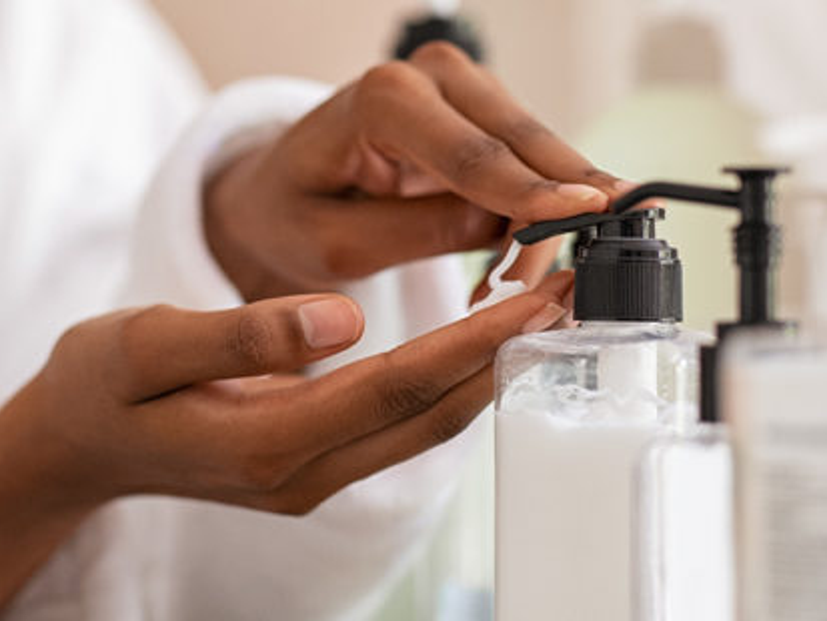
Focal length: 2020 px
Do you know how wide the bottle cap at (x=627, y=271) is? 3.4 cm.
